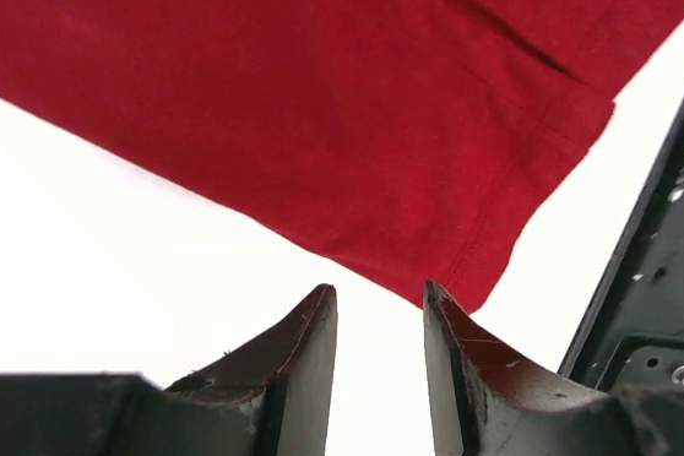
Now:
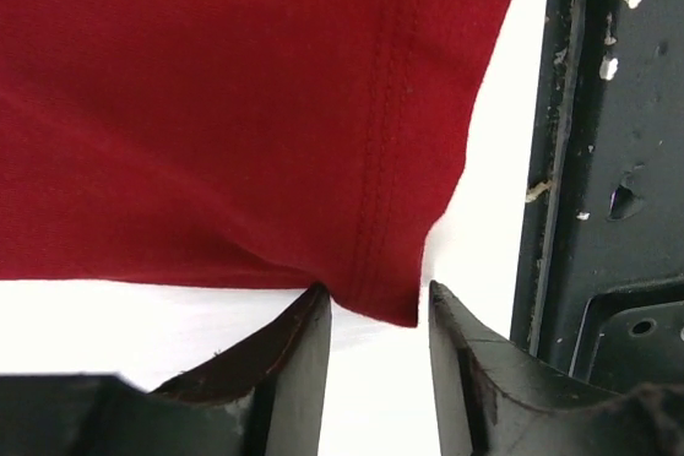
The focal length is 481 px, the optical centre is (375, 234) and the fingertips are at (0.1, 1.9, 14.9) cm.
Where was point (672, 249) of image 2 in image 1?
[678, 316]
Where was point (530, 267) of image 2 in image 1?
[594, 307]
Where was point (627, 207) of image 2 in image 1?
[659, 280]
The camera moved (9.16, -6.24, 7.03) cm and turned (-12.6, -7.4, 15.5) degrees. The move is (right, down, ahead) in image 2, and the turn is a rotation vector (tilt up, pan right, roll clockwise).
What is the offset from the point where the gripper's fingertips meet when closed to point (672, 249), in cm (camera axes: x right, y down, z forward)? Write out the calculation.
Same point in image 1: (678, 316)
Lens distortion: small
With the camera's turn undone = (678, 316) rotated by (12.6, 7.4, -15.5) degrees = (772, 112)
Disparity in y = 112 − 249 = -137 px
Pixels from centre = 112 − 234 = -122 px
Depth = (focal length × move down − pixels from centre × move ahead) ÷ disparity = (481 × (-6.24) − (-122) × 7.03) ÷ (-137) = (-3001.44 − (-857.66)) ÷ (-137) = -2143.78 ÷ (-137) = 15.6 cm
Right of the camera ≈ 9.8 cm
Down from the camera ≈ 0.5 cm
Offset = (right, down, depth) − fingertips = (9.8, 0.5, 15.6) − (0.1, 1.9, 14.9) = (9.7, -1.4, 0.7) cm
Between the fingers? no
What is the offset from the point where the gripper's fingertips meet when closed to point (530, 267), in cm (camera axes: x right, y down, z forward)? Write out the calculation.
Same point in image 1: (594, 307)
Lens distortion: small
With the camera's turn undone = (594, 307) rotated by (12.6, 7.4, -15.5) degrees = (673, 128)
Disparity in x = 673 − 530 = 143 px
Pixels from centre = 673 − 375 = 298 px
Depth = (focal length × move right − pixels from centre × move ahead) ÷ disparity = (481 × 9.16 − 298 × 7.03) ÷ 143 = (4405.96 − 2094.94) ÷ 143 = 2311.02 ÷ 143 = 16.2 cm
Right of the camera = (x − centre x) × depth ÷ focal length = (530 − 375) × 16.2 ÷ 481 = 5.2 cm
Down from the camera = (y − centre y) × depth ÷ focal length = (267 − 234) × 16.2 ÷ 481 = 1.1 cm
Offset = (right, down, depth) − fingertips = (5.2, 1.1, 16.2) − (0.1, 1.9, 14.9) = (5.1, -0.8, 1.3) cm
Between the fingers? no
